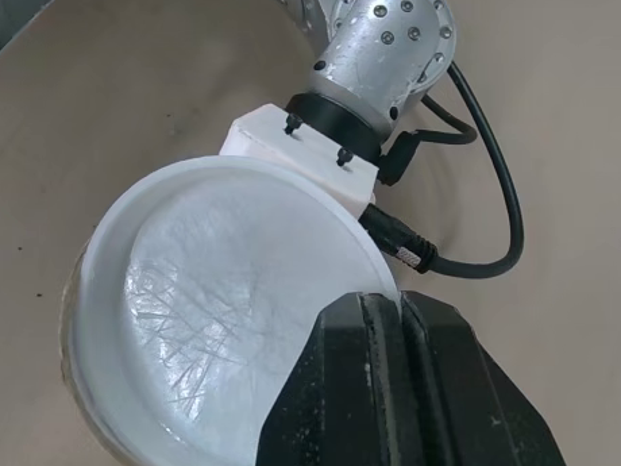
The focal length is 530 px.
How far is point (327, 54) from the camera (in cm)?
22.0
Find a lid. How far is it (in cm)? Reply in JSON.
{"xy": [230, 312], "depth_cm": 11.2}
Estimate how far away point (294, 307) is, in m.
0.111
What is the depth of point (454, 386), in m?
0.065
